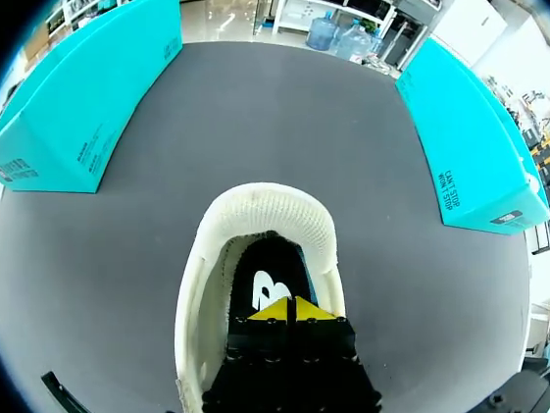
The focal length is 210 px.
The spot at pixel [129, 222] is how far from the camera? 16.0 cm
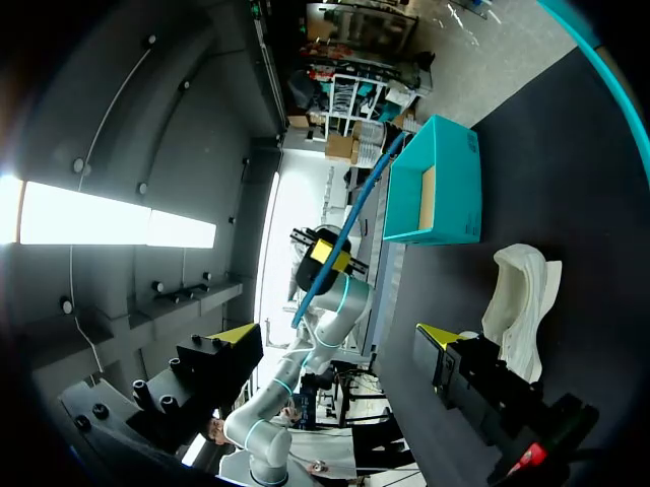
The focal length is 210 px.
The spot at pixel [247, 300] is how far from the camera? 482.0 cm
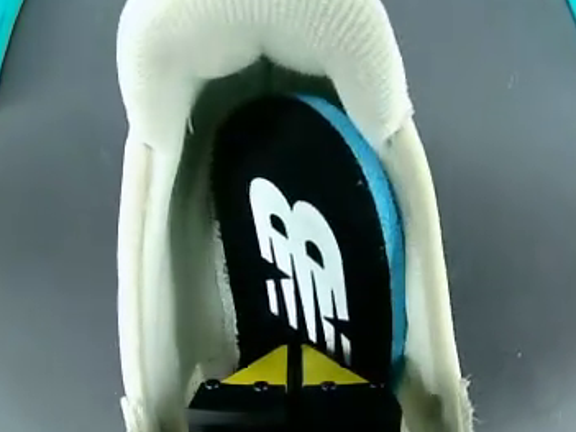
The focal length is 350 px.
The spot at pixel [458, 160] is how far from the camera? 15.7 cm
